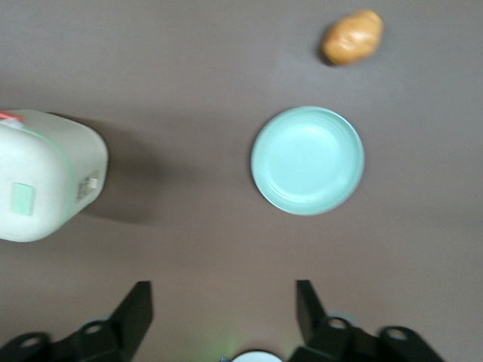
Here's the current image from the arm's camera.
Is the button more than 60 millimetres wide, edge to edge? True or false?
false

the depth at the cooker?
380 millimetres

Estimate the true distance between the cooker at (44, 177) and the button at (22, 198).
43 millimetres

